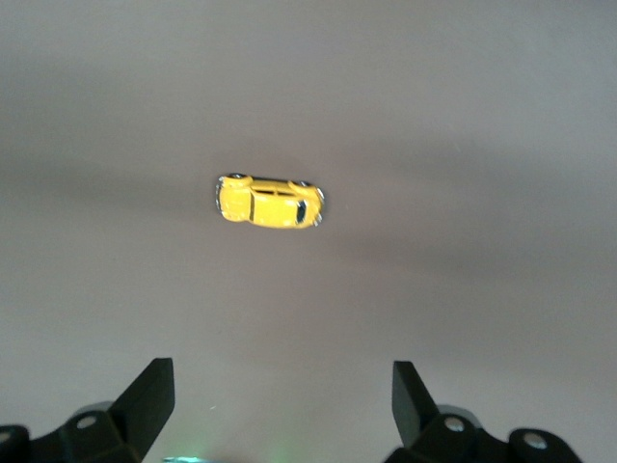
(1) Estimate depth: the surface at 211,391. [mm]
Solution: Roughly 514 millimetres
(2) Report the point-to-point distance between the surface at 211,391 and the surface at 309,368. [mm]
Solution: Roughly 143 millimetres
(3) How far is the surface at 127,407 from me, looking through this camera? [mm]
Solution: Roughly 114 millimetres
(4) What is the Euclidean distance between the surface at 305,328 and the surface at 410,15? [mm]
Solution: Roughly 353 millimetres
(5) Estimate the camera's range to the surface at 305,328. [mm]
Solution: Roughly 466 millimetres
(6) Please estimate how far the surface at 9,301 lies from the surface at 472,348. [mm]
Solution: Roughly 581 millimetres
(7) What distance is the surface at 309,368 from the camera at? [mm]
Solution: Roughly 494 millimetres
